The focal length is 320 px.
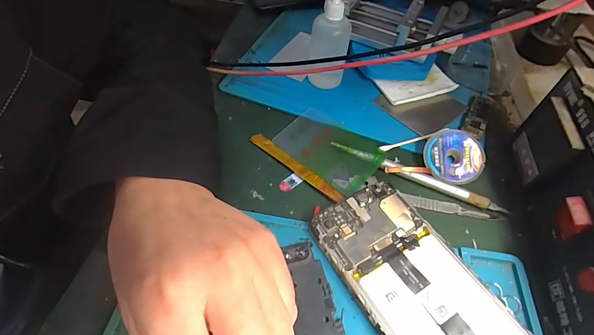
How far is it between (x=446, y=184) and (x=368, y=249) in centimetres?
9.2

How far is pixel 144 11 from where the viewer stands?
0.273m

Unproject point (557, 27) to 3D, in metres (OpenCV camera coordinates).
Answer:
(0.251, -0.135, 0.309)

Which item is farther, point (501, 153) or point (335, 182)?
point (501, 153)

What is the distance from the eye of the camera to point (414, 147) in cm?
28.0

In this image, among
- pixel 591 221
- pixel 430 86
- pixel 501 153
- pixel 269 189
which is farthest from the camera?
pixel 430 86

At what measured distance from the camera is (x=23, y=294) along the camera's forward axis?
27.4cm

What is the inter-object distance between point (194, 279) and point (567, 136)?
0.228 meters

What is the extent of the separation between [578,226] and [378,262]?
0.368 feet

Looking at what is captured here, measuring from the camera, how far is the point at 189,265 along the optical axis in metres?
0.133

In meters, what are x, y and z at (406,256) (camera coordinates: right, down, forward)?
(0.071, 0.057, 0.208)

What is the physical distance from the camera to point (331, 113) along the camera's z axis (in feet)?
0.982

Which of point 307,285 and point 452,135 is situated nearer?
point 307,285

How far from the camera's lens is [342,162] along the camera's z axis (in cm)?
26.5

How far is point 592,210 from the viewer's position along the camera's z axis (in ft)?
0.581

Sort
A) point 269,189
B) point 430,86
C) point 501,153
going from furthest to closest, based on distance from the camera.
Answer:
point 430,86, point 501,153, point 269,189

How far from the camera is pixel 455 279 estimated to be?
0.198 metres

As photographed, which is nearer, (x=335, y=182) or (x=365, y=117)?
(x=335, y=182)

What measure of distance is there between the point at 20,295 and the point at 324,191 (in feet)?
0.894

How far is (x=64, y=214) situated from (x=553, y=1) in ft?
1.334

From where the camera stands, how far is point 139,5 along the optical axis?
275 millimetres

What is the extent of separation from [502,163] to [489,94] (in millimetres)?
83

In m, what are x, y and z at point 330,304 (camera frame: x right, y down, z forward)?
(0.021, 0.083, 0.196)
